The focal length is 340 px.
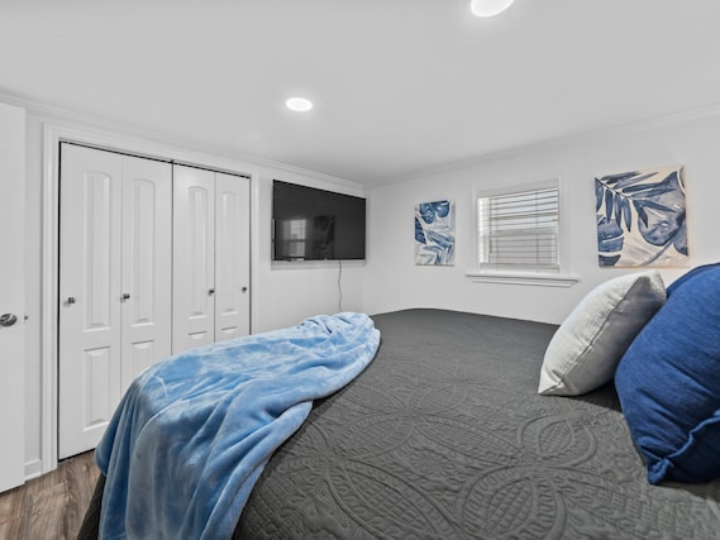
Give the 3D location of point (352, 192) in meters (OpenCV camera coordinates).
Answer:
(-0.11, -1.00, 4.37)

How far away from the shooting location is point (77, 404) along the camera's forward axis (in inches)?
89.1

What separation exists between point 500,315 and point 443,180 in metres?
1.55

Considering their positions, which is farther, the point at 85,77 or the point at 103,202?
the point at 103,202

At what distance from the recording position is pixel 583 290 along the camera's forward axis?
9.51 feet

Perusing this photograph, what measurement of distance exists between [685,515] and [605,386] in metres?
0.67

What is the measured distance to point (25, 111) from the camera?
2019 mm

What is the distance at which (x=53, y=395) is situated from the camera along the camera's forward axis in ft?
7.07

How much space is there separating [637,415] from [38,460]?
3151 millimetres

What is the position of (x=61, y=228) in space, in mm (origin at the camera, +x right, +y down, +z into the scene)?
(-2033, -283, 2193)

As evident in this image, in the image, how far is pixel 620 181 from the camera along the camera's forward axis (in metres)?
2.70

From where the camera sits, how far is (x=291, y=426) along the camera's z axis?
0.93m

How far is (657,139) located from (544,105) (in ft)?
3.21

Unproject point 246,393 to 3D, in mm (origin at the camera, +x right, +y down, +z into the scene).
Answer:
(-342, 371, 993)

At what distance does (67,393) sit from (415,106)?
308cm

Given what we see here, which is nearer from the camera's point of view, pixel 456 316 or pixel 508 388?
pixel 508 388

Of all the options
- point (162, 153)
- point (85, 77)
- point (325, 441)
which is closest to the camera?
point (325, 441)

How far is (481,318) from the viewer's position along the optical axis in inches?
114

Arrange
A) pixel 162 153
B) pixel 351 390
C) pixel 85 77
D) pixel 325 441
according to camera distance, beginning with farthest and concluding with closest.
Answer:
pixel 162 153 → pixel 85 77 → pixel 351 390 → pixel 325 441

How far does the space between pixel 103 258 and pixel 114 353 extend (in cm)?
71

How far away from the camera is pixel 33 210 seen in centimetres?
208

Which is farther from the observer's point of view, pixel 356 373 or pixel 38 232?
pixel 38 232

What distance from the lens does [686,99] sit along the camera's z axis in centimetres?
227
